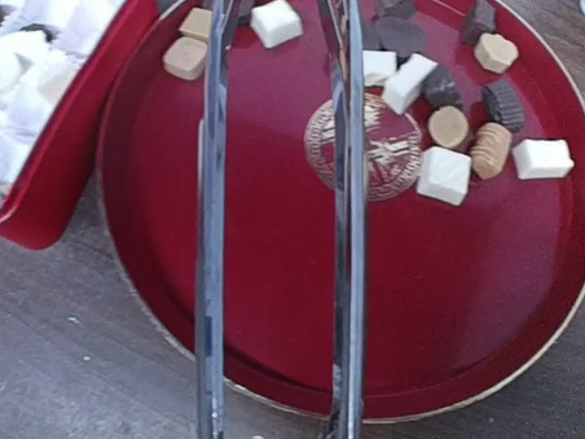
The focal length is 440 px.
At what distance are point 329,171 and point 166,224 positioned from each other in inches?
3.77

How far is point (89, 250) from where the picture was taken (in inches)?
9.30

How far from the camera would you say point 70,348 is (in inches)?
8.62

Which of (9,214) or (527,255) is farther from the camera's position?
(527,255)

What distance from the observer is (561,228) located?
0.239m

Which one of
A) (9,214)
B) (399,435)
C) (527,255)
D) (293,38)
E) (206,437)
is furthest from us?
(293,38)

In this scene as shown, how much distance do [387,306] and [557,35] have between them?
26.1 centimetres

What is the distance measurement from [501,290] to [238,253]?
14.9cm

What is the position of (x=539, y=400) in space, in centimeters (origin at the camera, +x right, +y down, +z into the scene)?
(14.4, 10.3, 21.2)

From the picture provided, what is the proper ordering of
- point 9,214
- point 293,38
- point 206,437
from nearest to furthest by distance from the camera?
point 206,437 → point 9,214 → point 293,38

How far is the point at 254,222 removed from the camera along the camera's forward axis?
9.39 inches

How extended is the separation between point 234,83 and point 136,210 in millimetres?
99

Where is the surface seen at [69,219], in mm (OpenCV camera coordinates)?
(-134, 0, 241)

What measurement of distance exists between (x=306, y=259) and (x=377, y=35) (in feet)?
0.476

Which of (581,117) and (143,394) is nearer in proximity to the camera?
(143,394)

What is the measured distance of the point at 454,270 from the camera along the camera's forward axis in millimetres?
232

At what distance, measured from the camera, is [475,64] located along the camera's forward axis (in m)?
0.272

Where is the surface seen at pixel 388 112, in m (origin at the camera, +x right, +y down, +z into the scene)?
(0.059, -0.065, 0.258)

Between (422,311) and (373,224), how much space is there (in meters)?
0.054

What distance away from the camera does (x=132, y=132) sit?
25.2cm

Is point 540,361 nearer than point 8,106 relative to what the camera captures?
Yes

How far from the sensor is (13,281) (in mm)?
229

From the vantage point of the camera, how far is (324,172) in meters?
0.246
